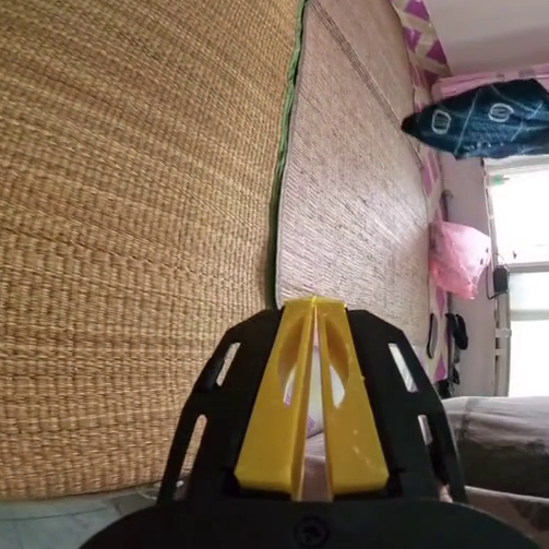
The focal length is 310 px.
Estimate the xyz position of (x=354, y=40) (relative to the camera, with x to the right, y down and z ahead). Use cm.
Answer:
(21.1, -70.4, 75.1)

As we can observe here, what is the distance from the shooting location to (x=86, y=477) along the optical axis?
183 mm

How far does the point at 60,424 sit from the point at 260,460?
207 millimetres

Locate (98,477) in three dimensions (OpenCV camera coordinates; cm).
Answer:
(-14.5, 15.4, 19.0)

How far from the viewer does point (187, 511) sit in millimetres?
49

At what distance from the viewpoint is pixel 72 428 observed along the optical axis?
0.187 meters

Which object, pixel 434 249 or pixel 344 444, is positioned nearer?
pixel 344 444

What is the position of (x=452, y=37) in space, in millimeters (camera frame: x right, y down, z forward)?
(1046, -1530, 1392)

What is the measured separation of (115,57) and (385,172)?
2.375ft

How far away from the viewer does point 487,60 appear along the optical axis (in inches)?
56.26

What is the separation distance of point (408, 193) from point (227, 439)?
1.037 metres

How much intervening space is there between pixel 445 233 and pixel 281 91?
3.226 ft

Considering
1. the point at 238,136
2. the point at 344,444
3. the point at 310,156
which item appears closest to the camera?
the point at 344,444

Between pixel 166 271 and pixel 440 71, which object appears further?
pixel 440 71

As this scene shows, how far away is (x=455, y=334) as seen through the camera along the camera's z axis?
4.420 feet

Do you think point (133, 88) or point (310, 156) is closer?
point (133, 88)

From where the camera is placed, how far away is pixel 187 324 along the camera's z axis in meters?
0.288

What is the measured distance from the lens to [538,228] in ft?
4.425

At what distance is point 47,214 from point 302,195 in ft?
1.161

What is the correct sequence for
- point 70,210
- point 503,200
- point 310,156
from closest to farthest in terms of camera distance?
1. point 70,210
2. point 310,156
3. point 503,200

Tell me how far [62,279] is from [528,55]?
2449 mm

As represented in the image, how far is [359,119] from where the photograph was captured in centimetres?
68.5

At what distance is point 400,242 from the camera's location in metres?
0.830
